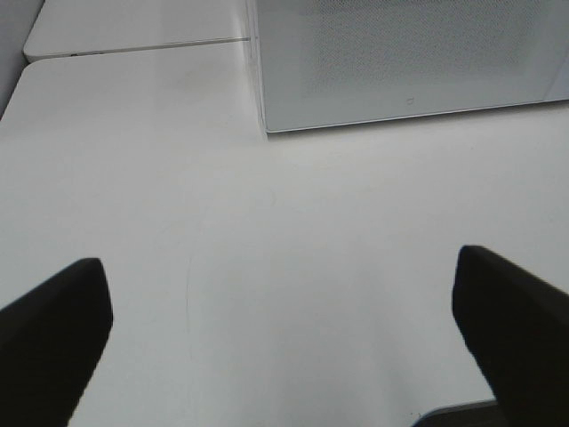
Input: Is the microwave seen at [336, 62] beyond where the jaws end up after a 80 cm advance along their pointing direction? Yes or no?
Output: no
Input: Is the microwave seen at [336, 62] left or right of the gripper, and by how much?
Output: right: 0.063 m
